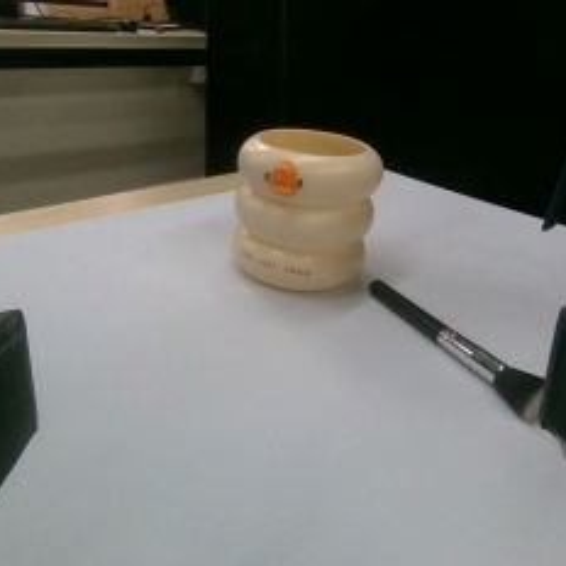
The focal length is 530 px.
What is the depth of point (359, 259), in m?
0.393
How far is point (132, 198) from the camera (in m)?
0.586
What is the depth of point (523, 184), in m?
1.004
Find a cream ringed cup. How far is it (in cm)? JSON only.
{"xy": [308, 206], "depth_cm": 34.9}
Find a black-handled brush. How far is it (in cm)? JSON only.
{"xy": [435, 333], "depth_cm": 33.5}
